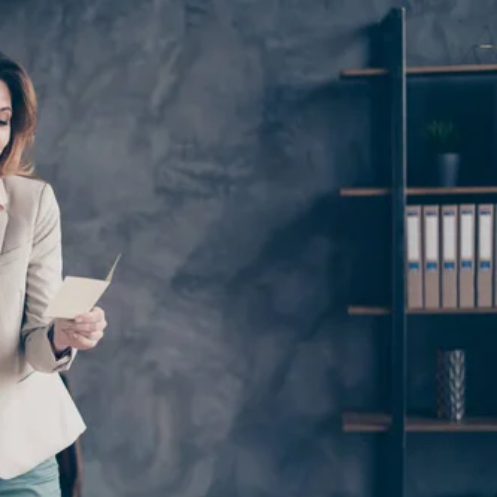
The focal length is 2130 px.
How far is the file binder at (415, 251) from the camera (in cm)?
615.9
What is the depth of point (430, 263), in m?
6.16
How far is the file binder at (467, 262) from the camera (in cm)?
614.2
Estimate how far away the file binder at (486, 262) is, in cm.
614.4
